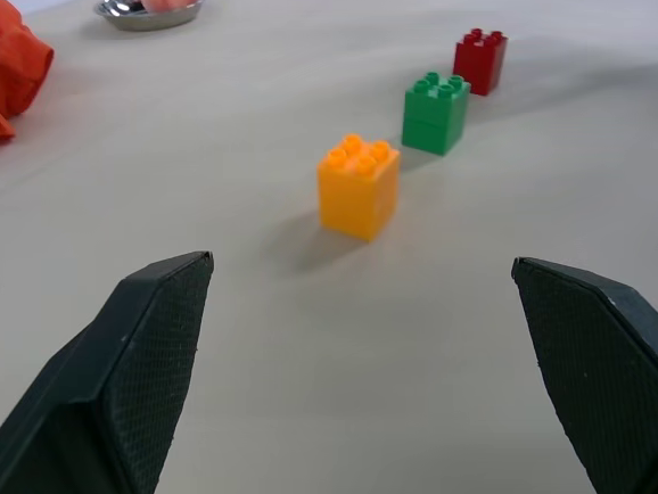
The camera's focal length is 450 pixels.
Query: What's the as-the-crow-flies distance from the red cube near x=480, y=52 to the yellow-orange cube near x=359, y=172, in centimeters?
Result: I'd say 20.1 cm.
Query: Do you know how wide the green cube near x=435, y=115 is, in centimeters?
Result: I'd put it at 4.0 cm.
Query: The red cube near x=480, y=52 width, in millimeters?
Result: The red cube near x=480, y=52: about 36 mm.
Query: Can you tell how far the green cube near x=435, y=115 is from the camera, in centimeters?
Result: Depth: 27.9 cm.
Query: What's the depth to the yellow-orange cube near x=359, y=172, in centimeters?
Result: About 21.2 cm.
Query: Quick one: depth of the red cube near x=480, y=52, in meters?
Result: 0.343 m, roughly.
